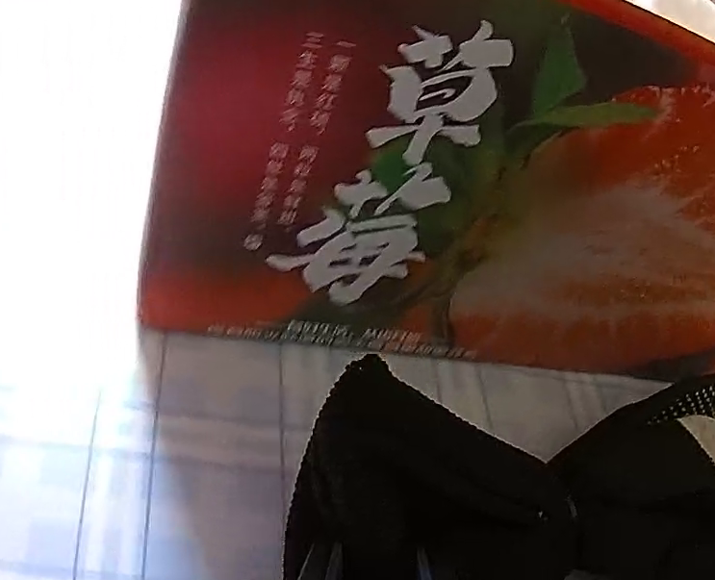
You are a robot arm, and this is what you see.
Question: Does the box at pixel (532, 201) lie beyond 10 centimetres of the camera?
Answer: yes

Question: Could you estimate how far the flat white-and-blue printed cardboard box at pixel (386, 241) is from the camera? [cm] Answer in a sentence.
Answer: I don't see the flat white-and-blue printed cardboard box anywhere in the frame.

